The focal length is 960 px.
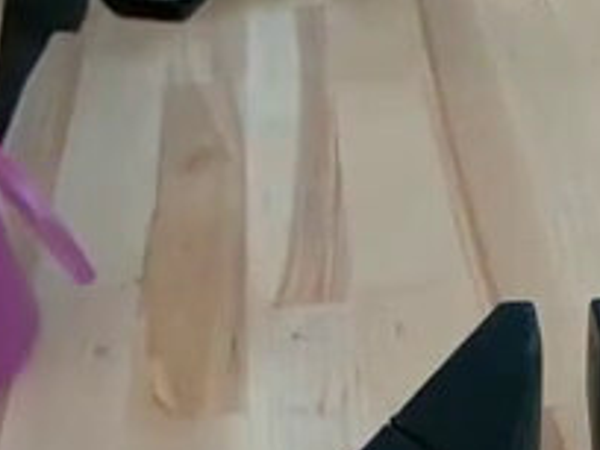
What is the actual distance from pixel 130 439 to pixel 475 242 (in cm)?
15.8

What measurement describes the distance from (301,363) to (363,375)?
0.082ft

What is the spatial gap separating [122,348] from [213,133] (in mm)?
134

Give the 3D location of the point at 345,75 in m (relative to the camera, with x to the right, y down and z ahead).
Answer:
(0.026, -0.080, 0.512)

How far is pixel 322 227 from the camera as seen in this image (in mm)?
428

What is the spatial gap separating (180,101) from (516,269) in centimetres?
20.6

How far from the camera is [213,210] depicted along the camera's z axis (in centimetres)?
44.6

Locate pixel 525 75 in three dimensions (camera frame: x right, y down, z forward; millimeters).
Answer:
(120, -80, 495)

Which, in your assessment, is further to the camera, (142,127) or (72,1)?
(142,127)

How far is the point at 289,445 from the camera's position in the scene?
1.145ft

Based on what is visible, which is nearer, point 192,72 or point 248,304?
point 248,304

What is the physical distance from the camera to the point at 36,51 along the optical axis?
397mm

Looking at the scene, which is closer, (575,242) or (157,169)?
(575,242)

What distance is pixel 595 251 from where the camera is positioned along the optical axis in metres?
0.40

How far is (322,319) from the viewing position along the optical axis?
39.1 centimetres

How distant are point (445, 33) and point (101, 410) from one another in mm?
281

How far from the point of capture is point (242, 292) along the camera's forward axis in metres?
0.41

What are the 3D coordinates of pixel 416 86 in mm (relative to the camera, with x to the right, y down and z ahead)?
(62, -73, 498)

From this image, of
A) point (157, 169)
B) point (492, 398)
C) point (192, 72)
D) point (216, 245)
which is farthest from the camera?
point (192, 72)

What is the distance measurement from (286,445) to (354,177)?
145 mm

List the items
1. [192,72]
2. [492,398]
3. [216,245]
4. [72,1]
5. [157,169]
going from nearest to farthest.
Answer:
[492,398] < [72,1] < [216,245] < [157,169] < [192,72]

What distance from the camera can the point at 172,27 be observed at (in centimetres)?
56.3

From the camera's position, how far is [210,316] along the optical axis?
1.308 feet
